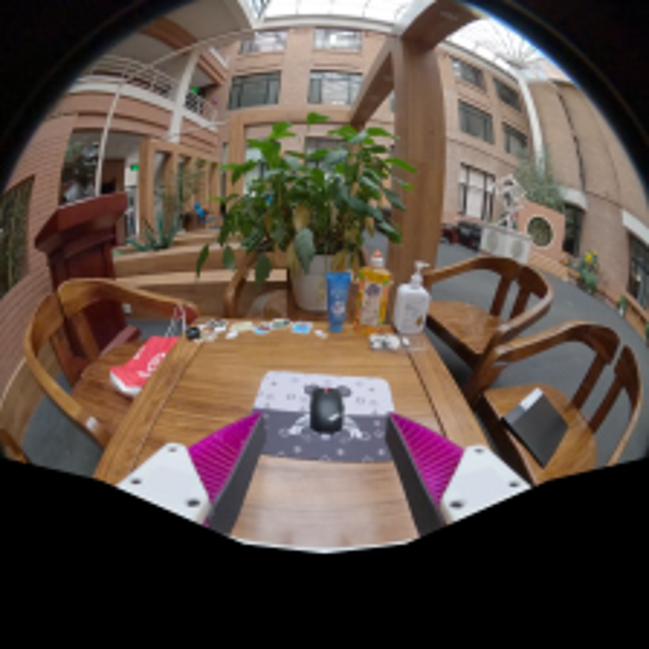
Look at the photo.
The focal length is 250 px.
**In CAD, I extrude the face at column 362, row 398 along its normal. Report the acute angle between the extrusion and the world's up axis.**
1°.

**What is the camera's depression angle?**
29°.

